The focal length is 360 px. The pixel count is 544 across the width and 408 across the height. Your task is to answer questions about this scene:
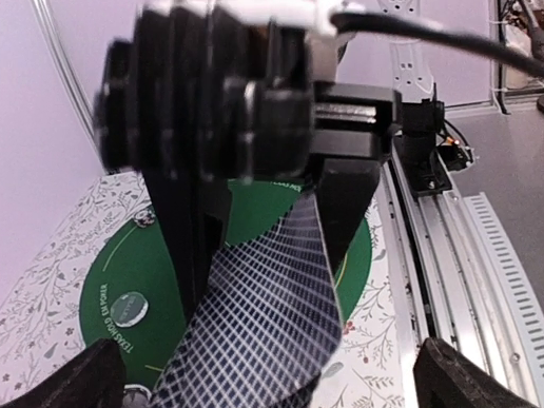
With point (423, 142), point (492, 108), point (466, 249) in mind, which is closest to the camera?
point (466, 249)

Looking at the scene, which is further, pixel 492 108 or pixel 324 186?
pixel 492 108

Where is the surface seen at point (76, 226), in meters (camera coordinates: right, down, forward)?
(-0.442, 0.055, 0.732)

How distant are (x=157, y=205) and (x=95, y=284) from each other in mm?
519

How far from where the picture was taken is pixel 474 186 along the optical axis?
20.56 inches

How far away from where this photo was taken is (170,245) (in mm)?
129

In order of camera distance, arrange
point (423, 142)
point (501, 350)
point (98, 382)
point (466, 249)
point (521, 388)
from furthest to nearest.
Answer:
point (423, 142), point (466, 249), point (501, 350), point (521, 388), point (98, 382)

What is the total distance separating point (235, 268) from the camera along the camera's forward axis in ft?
0.426

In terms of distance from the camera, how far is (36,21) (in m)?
0.679

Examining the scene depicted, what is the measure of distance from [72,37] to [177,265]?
880 mm

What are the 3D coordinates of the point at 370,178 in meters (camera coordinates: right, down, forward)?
(0.031, -0.008, 0.112)

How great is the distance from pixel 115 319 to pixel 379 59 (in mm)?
708

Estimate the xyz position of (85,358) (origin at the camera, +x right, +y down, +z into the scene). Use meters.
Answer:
(-0.047, 0.040, 0.078)

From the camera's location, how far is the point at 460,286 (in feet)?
1.282

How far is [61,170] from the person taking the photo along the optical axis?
0.777 metres

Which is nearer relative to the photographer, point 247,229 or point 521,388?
point 521,388

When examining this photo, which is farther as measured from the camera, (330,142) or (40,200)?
(40,200)

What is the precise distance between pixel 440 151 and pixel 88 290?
0.676 metres

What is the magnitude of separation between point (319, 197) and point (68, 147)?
34.60 inches

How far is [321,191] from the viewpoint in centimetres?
11.5

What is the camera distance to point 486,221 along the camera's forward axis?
456mm

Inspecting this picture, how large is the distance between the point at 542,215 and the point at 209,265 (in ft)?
1.682

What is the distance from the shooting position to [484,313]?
349 millimetres
